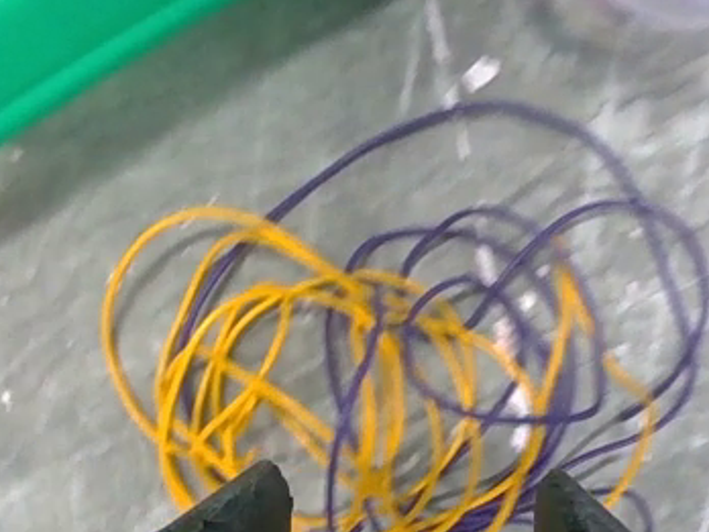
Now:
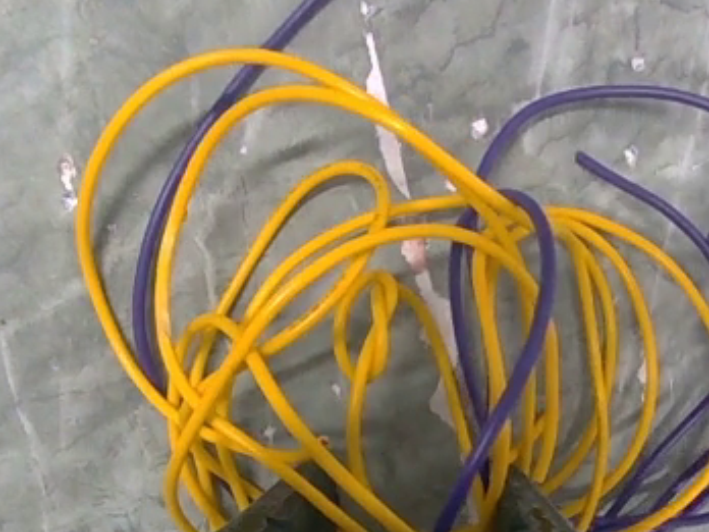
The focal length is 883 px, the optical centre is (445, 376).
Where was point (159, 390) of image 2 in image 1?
moved
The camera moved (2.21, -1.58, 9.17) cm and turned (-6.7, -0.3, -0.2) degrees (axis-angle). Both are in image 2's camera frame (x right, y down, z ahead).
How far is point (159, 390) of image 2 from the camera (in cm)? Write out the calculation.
Same point in image 1: it moved, so can't triangulate
Depth ≈ 14.1 cm
